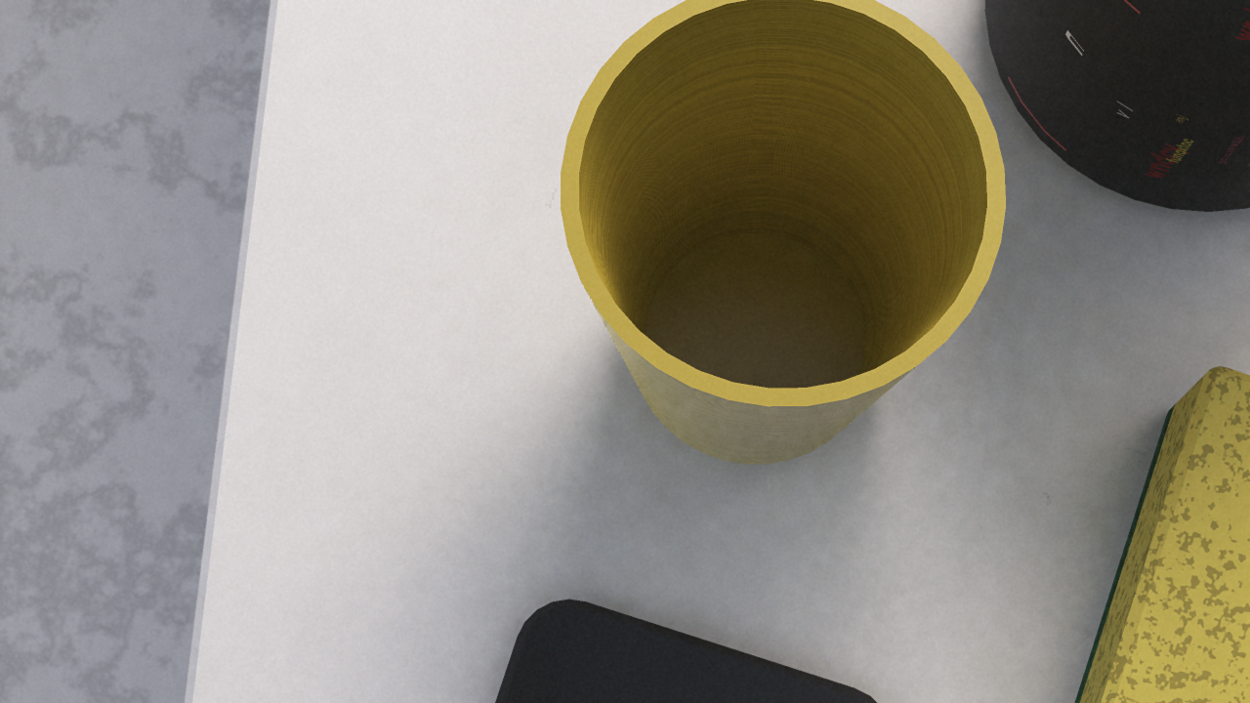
[INFO] camera range to the point at (114, 405): 1.273 metres
[INFO] camera range to the cup seen at (779, 214): 0.490 metres
[INFO] camera range to the point at (1155, 193): 0.493 metres
